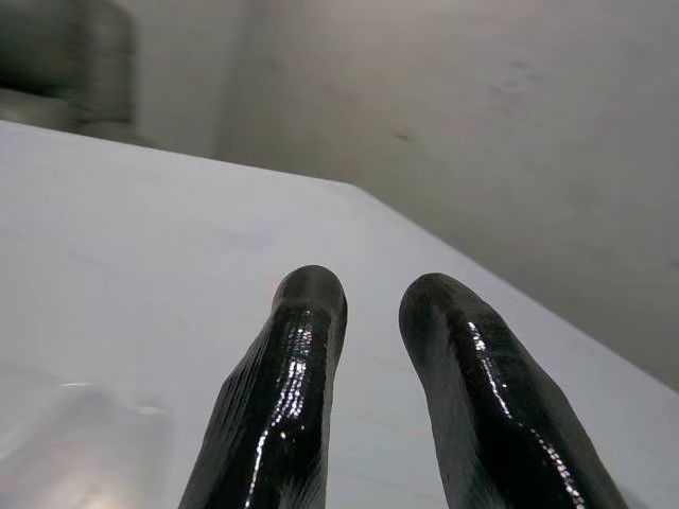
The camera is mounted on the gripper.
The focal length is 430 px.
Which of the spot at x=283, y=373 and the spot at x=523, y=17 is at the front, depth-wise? spot at x=283, y=373
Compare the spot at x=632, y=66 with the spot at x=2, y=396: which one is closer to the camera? spot at x=2, y=396
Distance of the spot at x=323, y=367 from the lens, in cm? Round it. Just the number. 7
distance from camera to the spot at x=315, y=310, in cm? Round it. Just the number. 8
